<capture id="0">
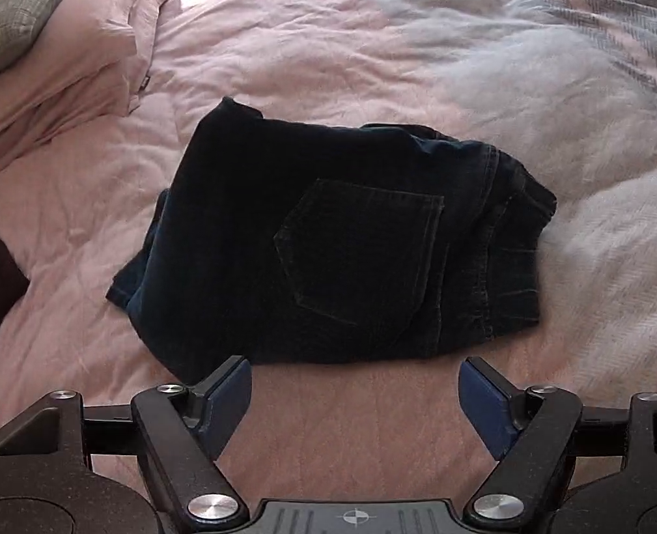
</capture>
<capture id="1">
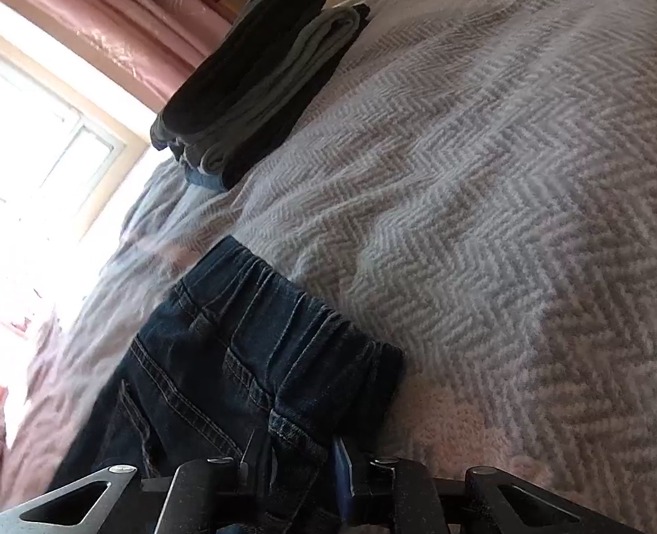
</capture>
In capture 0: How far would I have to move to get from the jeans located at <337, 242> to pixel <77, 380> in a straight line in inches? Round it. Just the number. 14
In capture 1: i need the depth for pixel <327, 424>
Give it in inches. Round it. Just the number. 6
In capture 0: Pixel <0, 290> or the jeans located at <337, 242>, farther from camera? pixel <0, 290>
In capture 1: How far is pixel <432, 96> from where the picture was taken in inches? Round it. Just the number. 11
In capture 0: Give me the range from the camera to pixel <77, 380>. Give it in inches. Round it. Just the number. 20
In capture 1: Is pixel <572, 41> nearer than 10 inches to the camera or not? yes
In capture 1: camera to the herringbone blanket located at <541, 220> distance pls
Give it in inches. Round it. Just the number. 6
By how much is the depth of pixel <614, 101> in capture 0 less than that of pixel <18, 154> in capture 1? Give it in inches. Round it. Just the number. 62
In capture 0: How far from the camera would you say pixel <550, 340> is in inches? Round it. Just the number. 14
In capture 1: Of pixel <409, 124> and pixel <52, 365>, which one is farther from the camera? pixel <52, 365>
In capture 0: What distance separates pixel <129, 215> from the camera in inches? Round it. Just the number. 25
